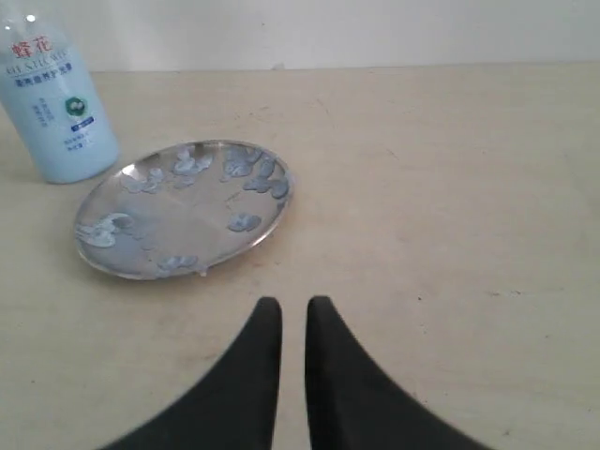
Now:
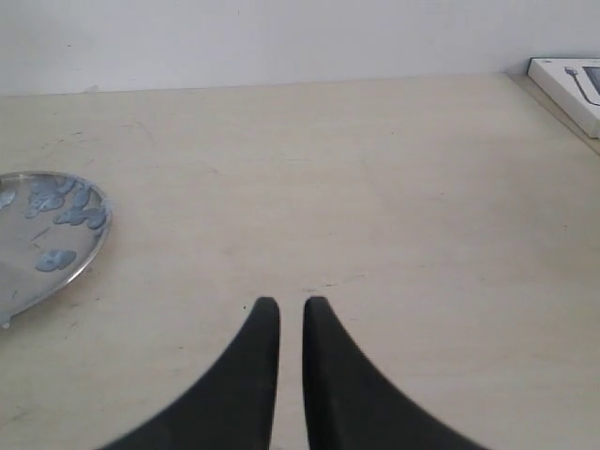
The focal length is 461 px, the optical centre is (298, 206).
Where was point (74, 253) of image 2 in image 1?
[259, 219]
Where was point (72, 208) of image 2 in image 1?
[259, 177]
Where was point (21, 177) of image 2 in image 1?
[219, 145]
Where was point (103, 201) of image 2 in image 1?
[286, 173]
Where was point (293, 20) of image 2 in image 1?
out of view
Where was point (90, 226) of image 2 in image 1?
[273, 195]
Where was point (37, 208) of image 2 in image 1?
[230, 174]
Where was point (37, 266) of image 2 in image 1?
[228, 226]
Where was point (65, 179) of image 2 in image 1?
[254, 150]
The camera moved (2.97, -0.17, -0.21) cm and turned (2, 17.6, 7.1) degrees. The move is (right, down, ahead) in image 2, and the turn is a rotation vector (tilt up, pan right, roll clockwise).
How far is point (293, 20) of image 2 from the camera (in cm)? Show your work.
Same point in image 1: out of view, so can't triangulate
Depth by eye: about 61.6 cm
